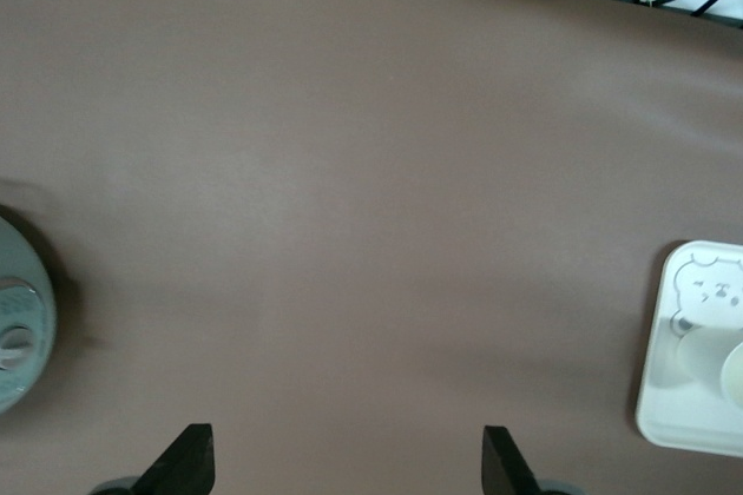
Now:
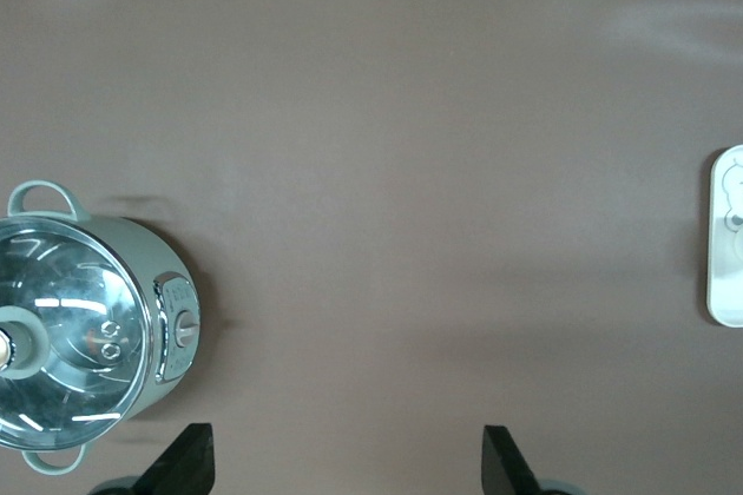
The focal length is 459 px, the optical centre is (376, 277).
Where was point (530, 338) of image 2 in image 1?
[430, 418]
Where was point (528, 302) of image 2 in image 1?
[435, 376]
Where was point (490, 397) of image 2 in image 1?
[375, 476]
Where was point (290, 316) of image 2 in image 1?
[162, 346]
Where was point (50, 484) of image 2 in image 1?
out of view
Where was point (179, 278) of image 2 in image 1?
[20, 287]
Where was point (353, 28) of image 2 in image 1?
[283, 30]
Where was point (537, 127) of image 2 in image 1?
[475, 180]
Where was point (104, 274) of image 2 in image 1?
out of view
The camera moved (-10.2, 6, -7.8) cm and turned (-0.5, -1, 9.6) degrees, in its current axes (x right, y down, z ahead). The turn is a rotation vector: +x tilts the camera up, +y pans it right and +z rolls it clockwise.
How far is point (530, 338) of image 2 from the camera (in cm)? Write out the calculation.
Match in image 1: (430, 418)
Lens distortion: small
Corrected for the turn = (430, 418) rotated by (0.5, 1, -9.6) degrees = (460, 402)
Shift in x = 460 - 530 = -70 px
Pixels from centre = 460 - 376 = 84 px
Depth = (focal length × move right - pixels from centre × move ahead) / shift = (459 × (-10.2) - 84 × (-7.8)) / (-70) = (-4681.8 - (-655.2)) / (-70) = -4026.6 / (-70) = 57.5 cm
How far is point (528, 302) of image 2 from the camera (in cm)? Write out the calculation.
Match in image 1: (435, 376)
Lens distortion: small
Corrected for the turn = (435, 376) rotated by (0.5, 1, -9.6) degrees = (458, 360)
Shift in x = 458 - 528 = -70 px
Pixels from centre = 458 - 376 = 82 px
Depth = (focal length × move right - pixels from centre × move ahead) / shift = (459 × (-10.2) - 82 × (-7.8)) / (-70) = (-4681.8 - (-639.6)) / (-70) = -4042.2 / (-70) = 57.7 cm
